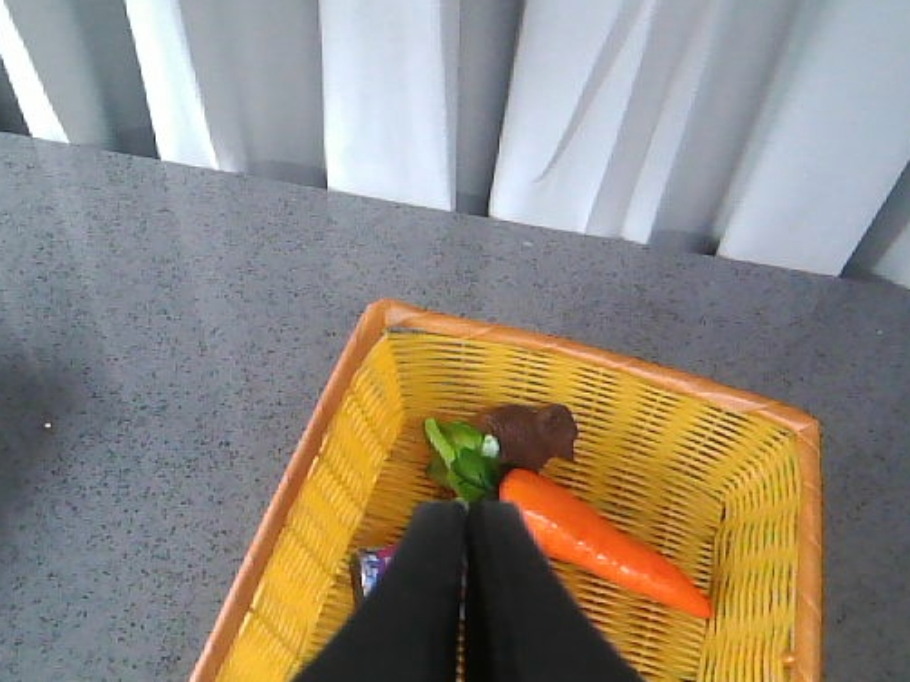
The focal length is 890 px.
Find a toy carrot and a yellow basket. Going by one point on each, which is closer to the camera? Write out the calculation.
Toy carrot: pixel (568, 529), depth ≈ 49.9 cm
Yellow basket: pixel (701, 465), depth ≈ 55.7 cm
Comparison: 49.9 < 55.7
Answer: toy carrot
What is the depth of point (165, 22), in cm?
61.4
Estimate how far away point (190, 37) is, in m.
0.623
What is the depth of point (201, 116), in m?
0.679
